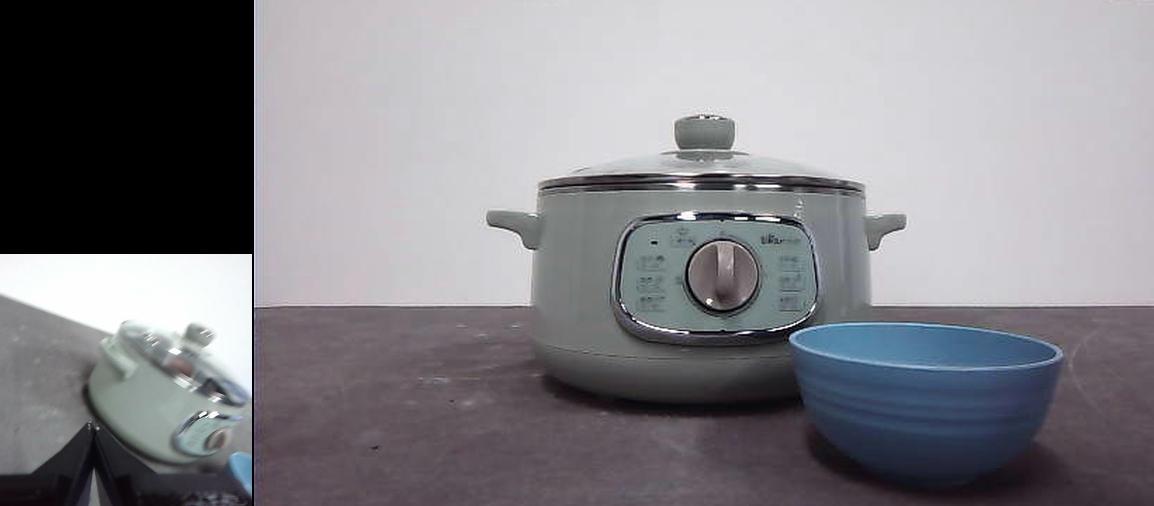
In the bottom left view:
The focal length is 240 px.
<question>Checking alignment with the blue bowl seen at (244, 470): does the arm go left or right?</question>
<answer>right</answer>
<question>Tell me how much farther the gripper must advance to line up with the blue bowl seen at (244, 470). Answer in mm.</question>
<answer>202 mm</answer>
